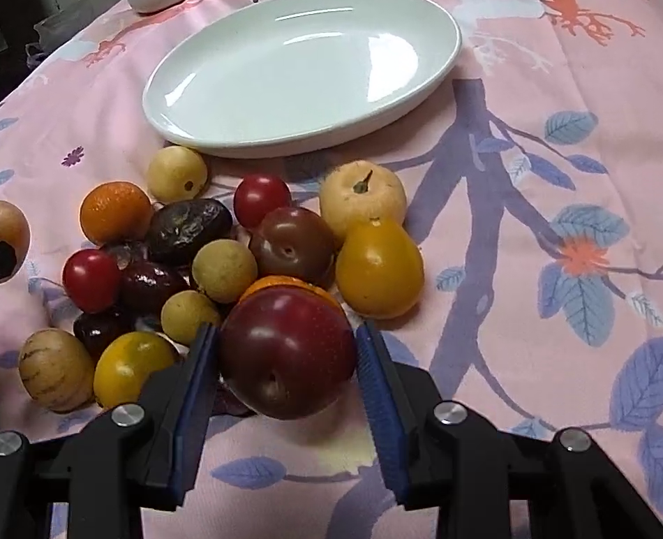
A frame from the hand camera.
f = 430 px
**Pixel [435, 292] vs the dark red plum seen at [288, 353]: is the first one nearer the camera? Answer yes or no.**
no

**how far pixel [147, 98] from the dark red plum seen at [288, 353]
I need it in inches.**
10.9 inches

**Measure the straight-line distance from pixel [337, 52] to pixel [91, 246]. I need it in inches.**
10.0 inches

